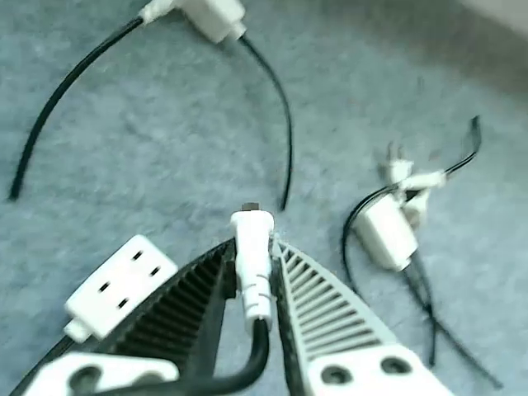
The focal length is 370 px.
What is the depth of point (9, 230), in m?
0.184
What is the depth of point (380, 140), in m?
0.309
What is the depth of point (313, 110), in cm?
28.5
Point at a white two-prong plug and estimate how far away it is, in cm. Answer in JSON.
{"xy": [252, 264], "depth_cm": 11.6}
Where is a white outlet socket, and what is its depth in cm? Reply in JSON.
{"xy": [120, 285], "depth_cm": 18.2}
